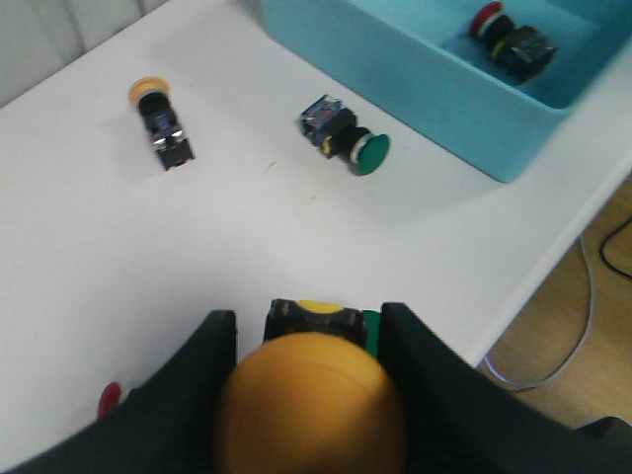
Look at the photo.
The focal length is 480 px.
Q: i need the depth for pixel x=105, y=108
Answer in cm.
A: The depth is 47.5 cm.
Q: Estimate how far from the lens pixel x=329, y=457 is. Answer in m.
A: Roughly 0.086 m.
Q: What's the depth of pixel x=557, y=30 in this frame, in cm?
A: 48.7 cm, roughly.
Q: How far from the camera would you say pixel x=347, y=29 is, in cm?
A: Close to 40.2 cm.
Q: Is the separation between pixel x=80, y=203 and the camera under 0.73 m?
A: yes
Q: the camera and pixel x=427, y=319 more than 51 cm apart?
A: no
